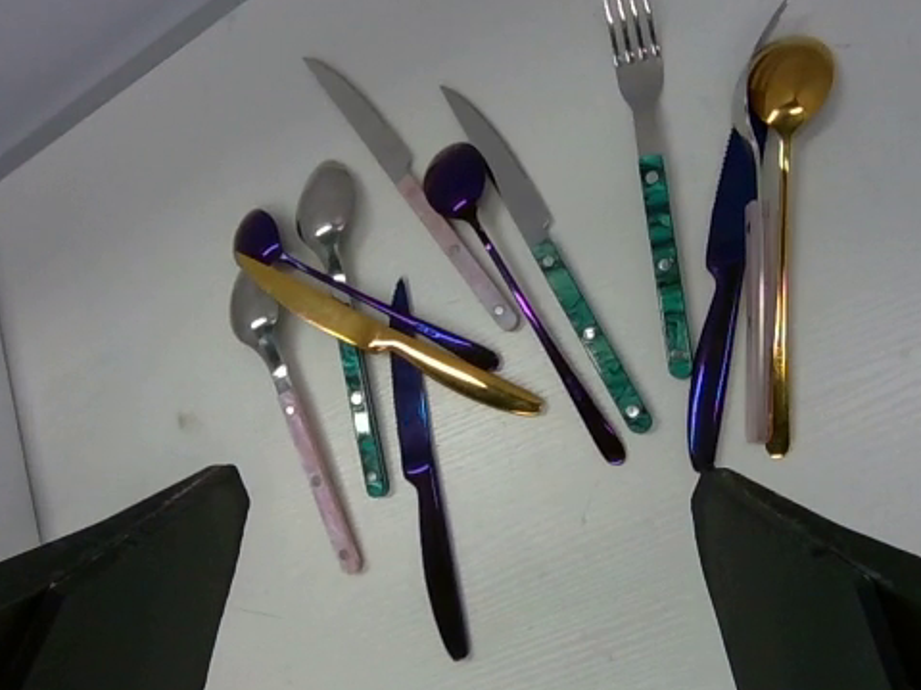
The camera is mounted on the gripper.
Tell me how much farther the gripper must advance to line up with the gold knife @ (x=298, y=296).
25.1 cm.

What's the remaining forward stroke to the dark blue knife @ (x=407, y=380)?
20.0 cm.

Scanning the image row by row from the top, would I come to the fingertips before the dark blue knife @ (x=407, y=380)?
No.

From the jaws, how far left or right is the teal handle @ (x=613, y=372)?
Right 7.4 cm.

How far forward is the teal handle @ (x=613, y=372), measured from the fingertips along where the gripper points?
17.2 cm.

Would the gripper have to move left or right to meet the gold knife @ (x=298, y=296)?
Left.

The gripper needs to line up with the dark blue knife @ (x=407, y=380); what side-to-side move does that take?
Left 3.3 cm.

